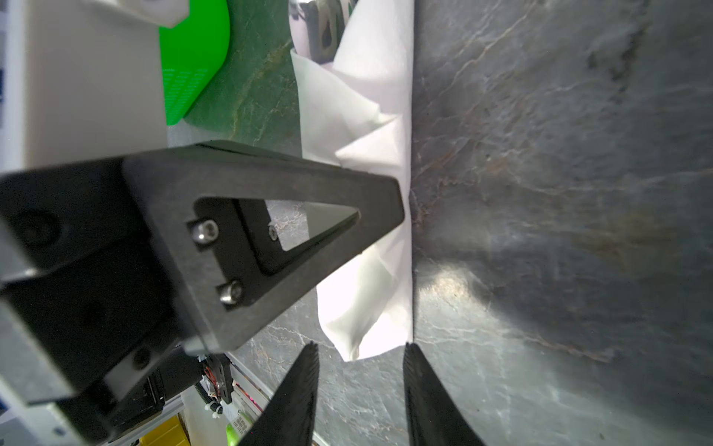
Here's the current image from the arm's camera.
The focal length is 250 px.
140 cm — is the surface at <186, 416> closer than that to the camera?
Yes
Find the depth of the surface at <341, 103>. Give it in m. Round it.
0.10 m
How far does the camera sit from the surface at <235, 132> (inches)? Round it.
9 in
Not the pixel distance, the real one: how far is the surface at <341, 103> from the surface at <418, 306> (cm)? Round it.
10 cm
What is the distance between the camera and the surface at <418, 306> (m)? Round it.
0.13 m
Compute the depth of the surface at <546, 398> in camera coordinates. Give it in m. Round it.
0.10 m
